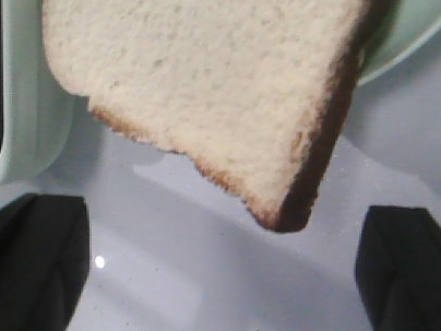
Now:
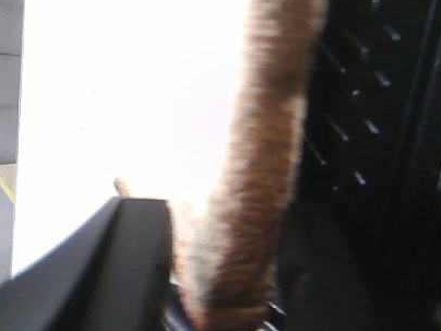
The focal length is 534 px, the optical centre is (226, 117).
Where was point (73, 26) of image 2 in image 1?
out of view
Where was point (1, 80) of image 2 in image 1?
out of view
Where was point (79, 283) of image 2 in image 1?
on the gripper
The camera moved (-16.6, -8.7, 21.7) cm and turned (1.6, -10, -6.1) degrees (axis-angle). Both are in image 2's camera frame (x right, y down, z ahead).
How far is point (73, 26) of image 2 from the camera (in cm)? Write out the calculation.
Match in image 1: out of view, so can't triangulate
Depth ≈ 42.8 cm
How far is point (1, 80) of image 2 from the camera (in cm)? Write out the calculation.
Match in image 1: out of view, so can't triangulate
Depth ≈ 119.3 cm
